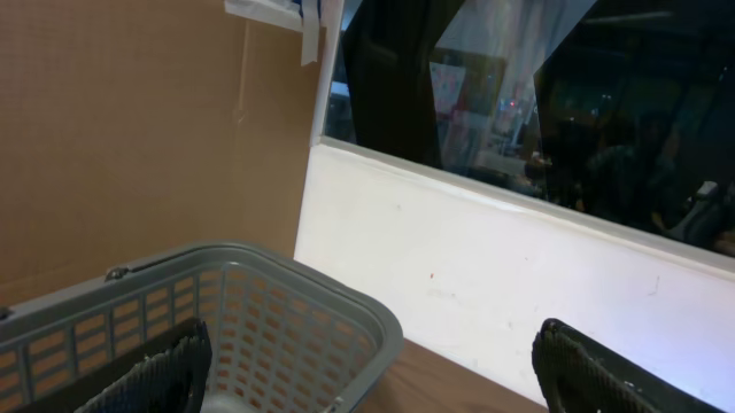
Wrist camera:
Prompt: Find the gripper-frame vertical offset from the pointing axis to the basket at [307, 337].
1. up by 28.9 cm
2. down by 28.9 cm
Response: 2

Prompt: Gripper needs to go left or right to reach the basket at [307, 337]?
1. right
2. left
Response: 2

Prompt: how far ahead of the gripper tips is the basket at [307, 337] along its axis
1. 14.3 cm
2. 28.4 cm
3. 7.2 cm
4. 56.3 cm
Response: 2

